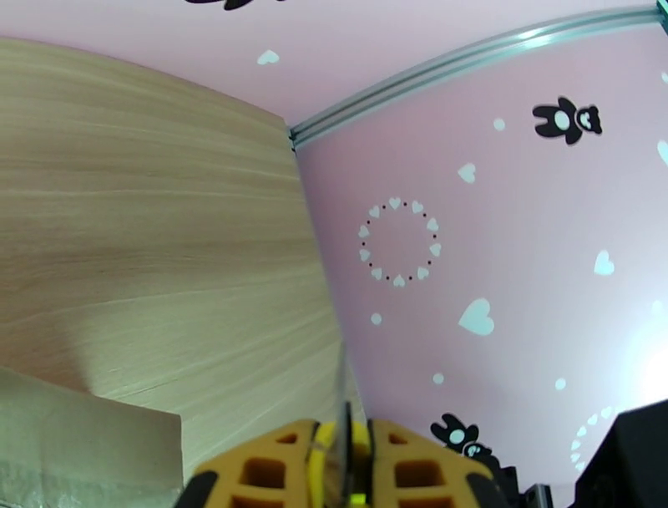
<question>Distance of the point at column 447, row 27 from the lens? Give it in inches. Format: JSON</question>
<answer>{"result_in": 19}</answer>
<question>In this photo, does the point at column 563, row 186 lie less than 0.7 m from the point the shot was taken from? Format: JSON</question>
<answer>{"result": true}</answer>
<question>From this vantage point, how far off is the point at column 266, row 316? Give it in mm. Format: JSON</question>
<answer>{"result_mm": 490}</answer>
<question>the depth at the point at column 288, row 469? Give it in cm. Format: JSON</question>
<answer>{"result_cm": 6}</answer>
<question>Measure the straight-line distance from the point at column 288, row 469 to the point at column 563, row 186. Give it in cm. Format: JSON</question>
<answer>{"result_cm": 64}</answer>
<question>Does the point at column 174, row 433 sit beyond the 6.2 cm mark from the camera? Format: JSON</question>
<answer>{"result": true}</answer>
